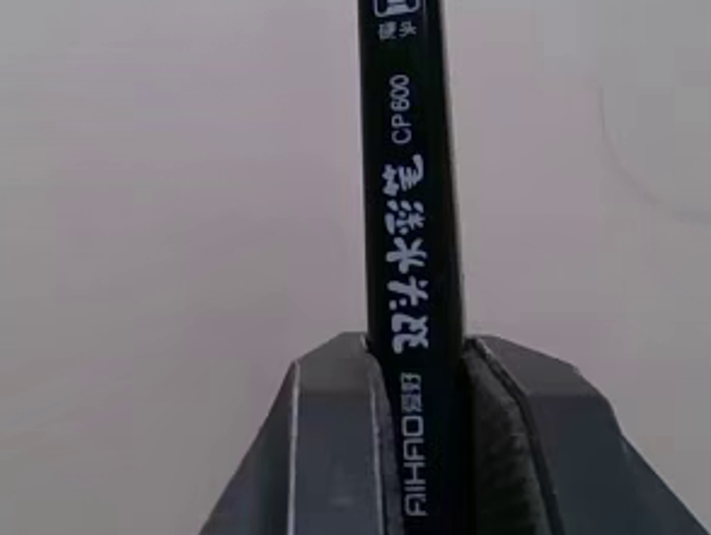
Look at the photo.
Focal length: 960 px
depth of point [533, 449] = 2.9in
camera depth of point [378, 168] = 3.8in
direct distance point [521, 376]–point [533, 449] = 0.5in
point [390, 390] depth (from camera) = 3.6in
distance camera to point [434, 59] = 3.8in
